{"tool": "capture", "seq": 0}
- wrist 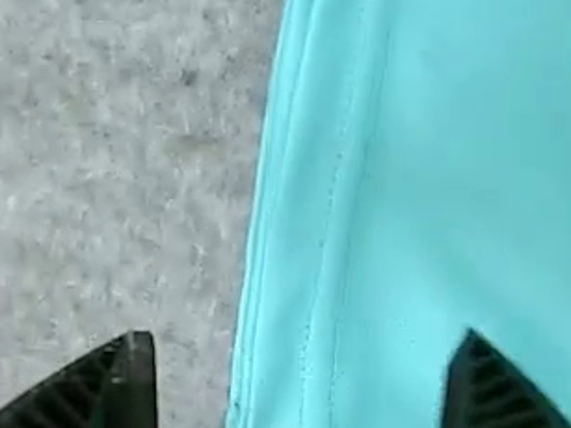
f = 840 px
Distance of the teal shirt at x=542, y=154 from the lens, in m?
Looks like 0.193 metres.

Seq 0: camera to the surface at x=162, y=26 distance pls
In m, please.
0.178 metres from the camera.

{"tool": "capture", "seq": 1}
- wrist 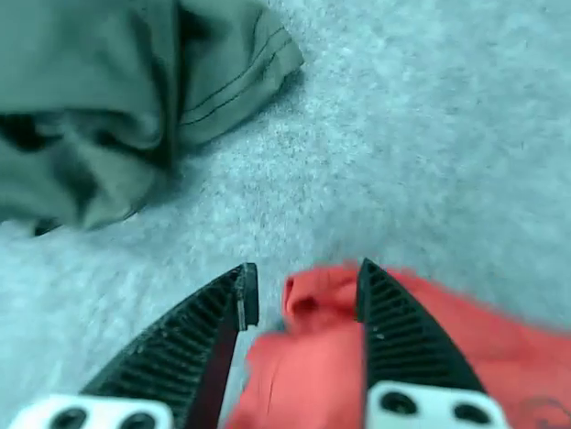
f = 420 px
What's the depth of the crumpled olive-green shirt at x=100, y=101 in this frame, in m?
Its depth is about 0.121 metres.

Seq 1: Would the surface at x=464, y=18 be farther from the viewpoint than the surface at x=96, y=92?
yep

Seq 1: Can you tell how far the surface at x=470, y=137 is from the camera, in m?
0.200 metres or so.

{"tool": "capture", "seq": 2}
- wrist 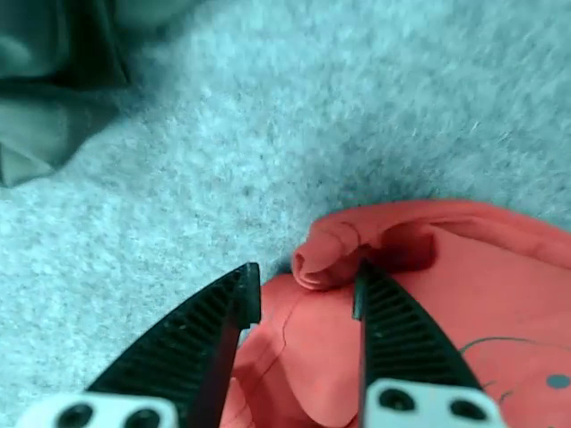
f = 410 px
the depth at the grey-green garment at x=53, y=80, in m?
About 0.105 metres from the camera.

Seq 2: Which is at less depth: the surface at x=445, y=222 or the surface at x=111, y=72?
The surface at x=111, y=72 is closer to the camera.

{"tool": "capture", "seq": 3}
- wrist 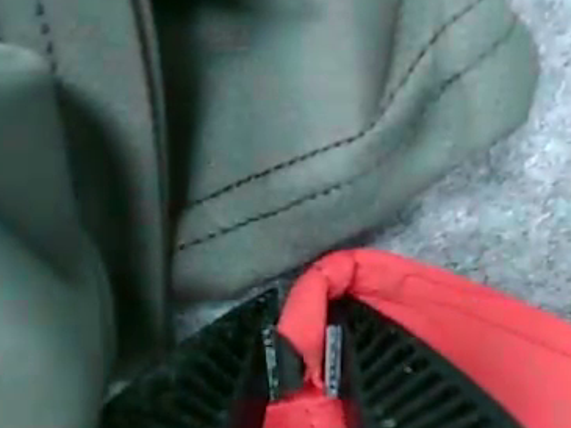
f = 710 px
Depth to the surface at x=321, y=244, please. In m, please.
0.108 metres from the camera.

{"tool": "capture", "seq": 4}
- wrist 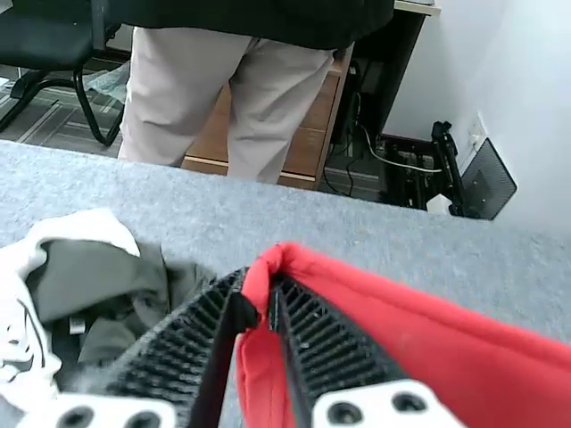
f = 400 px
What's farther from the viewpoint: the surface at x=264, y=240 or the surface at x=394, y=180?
It's the surface at x=394, y=180.

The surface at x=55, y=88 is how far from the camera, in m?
1.926 metres from the camera.

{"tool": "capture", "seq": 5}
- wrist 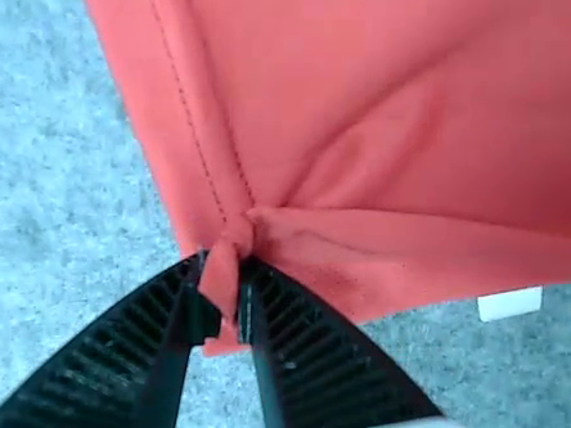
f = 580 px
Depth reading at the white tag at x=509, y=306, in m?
It's roughly 0.154 metres from the lens.

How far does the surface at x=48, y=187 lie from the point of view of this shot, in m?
0.136 metres or so.

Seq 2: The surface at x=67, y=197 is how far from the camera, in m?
0.147 metres, roughly.

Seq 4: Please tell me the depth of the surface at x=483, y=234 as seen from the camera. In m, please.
Approximately 0.577 metres.

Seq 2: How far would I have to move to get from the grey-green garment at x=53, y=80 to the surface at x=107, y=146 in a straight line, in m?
Estimated: 0.035 metres.

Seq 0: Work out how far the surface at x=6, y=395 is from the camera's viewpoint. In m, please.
About 0.189 metres.

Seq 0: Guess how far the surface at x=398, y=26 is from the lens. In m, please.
0.184 metres or so.

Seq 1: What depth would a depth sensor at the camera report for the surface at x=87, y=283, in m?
It's roughly 0.186 metres from the lens.

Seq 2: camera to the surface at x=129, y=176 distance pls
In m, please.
0.143 metres from the camera.

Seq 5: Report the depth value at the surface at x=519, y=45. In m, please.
0.124 metres from the camera.

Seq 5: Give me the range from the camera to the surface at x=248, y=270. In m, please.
Estimated at 0.125 metres.

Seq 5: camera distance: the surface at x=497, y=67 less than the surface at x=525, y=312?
yep

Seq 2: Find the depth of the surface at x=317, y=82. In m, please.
0.129 metres from the camera.

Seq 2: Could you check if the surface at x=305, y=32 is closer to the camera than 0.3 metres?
yep

